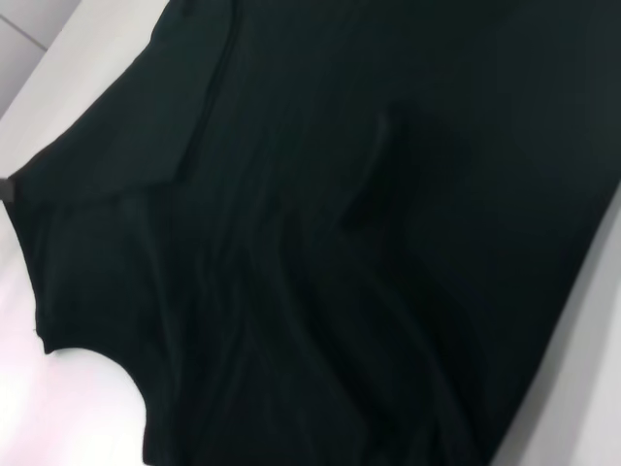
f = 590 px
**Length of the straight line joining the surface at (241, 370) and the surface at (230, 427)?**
3.0 centimeters

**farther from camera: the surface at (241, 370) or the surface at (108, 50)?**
the surface at (108, 50)

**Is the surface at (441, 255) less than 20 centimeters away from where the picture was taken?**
no

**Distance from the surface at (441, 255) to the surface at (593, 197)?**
7.1 centimeters

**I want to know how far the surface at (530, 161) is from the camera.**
27.9 centimeters

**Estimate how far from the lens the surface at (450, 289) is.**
27.7 centimeters

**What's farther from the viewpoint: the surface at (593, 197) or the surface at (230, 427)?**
the surface at (230, 427)

